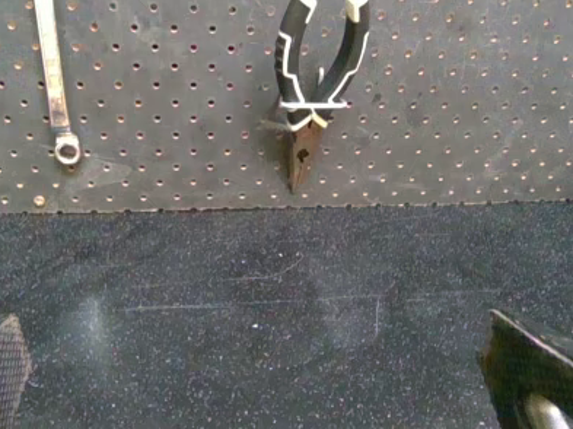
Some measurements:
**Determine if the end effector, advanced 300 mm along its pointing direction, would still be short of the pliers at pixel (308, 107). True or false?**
false

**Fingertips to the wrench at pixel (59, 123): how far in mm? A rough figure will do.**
277 mm

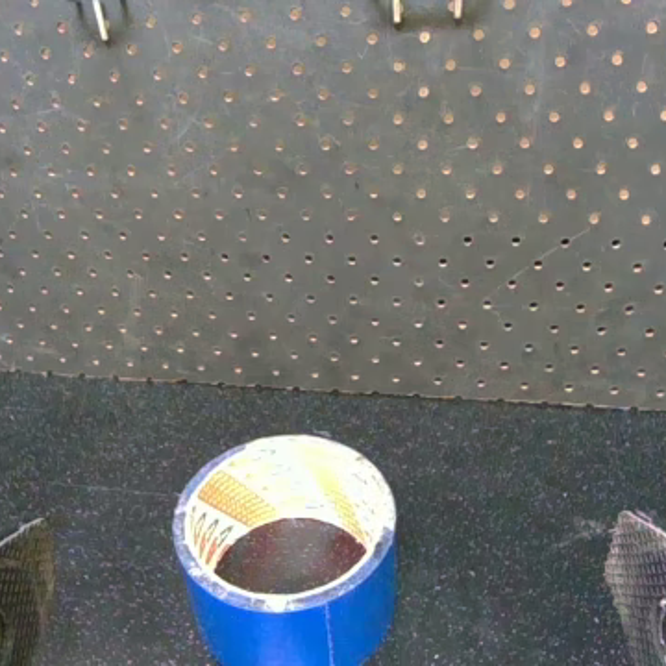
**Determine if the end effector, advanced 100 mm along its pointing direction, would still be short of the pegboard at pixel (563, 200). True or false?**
true

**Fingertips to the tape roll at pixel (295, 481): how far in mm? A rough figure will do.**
197 mm

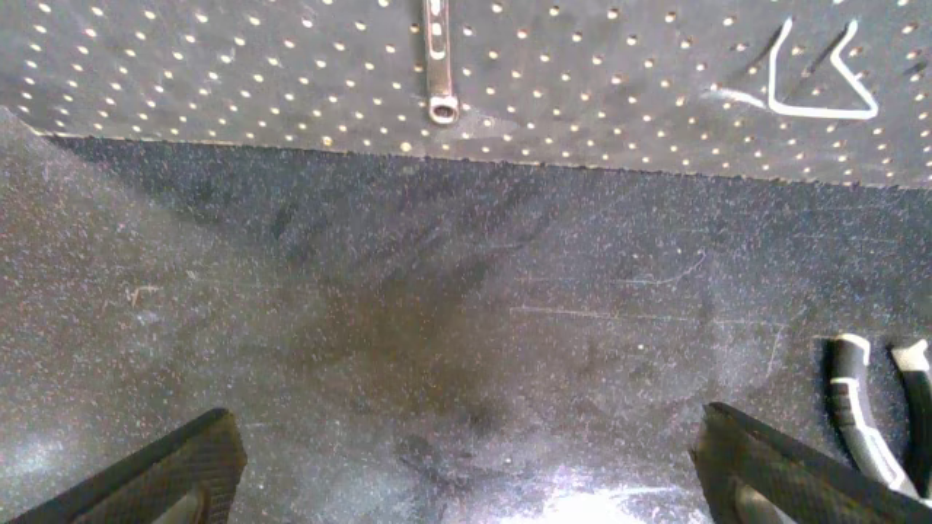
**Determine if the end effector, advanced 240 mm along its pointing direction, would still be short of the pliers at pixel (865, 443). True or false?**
false

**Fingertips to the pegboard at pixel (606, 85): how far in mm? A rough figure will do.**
213 mm

